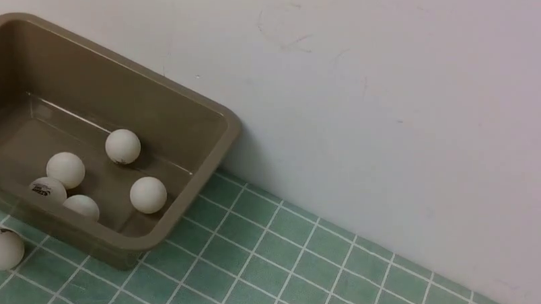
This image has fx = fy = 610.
[INFO] the ball located at [147, 194] breadth: 3.8 centimeters.
[INFO] the ball located at [147, 194] z-depth: 63.6 centimeters.
